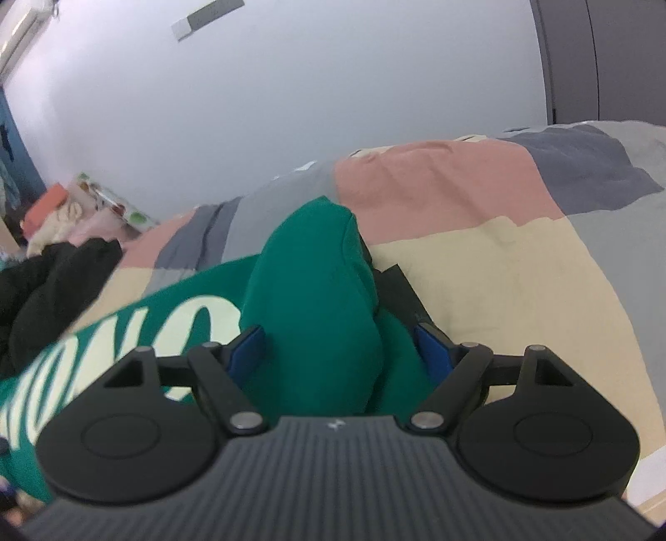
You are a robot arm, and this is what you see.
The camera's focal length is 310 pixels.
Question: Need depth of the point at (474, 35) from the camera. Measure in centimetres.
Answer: 87.2 centimeters

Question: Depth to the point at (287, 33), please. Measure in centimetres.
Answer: 94.6 centimeters

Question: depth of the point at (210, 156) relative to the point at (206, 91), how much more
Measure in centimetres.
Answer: 18.9 centimeters

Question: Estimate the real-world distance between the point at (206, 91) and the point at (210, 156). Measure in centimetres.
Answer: 31.3 centimeters

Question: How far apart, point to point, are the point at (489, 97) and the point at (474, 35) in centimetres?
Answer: 26.9 centimeters

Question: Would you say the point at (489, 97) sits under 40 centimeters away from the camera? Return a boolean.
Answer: false

